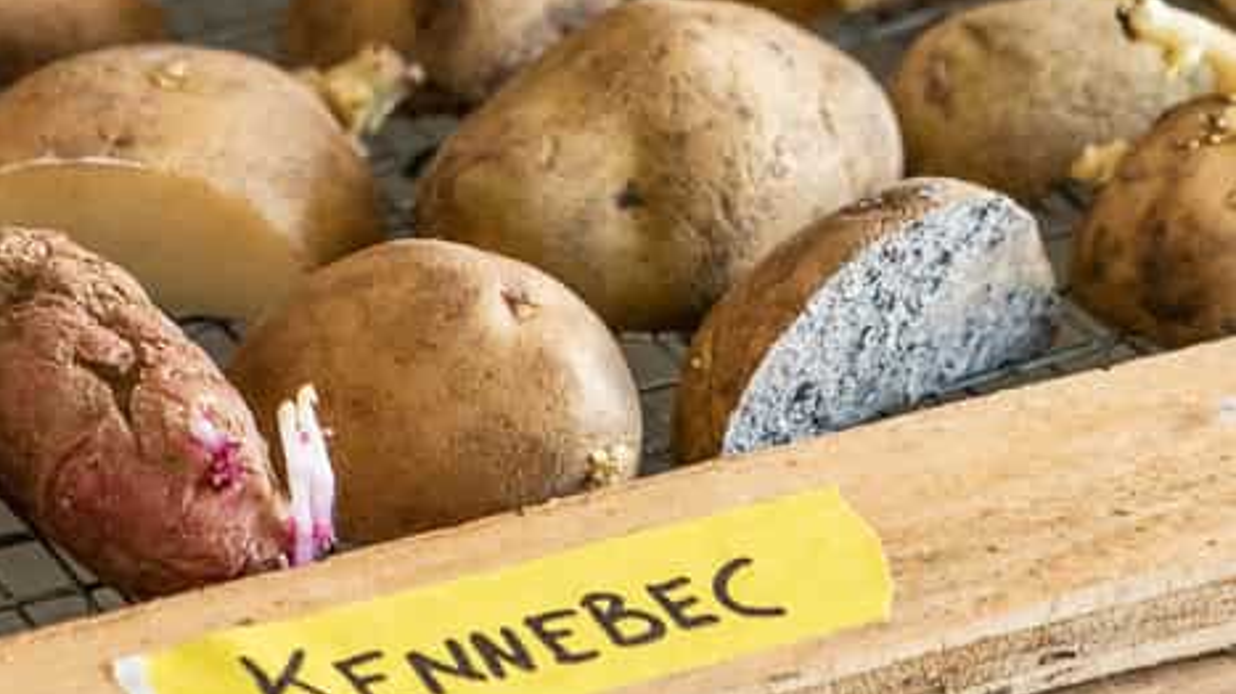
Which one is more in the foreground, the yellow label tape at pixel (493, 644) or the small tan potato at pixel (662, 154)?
The yellow label tape
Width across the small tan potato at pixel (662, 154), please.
0.05 metres
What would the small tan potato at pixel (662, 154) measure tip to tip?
0.07 metres
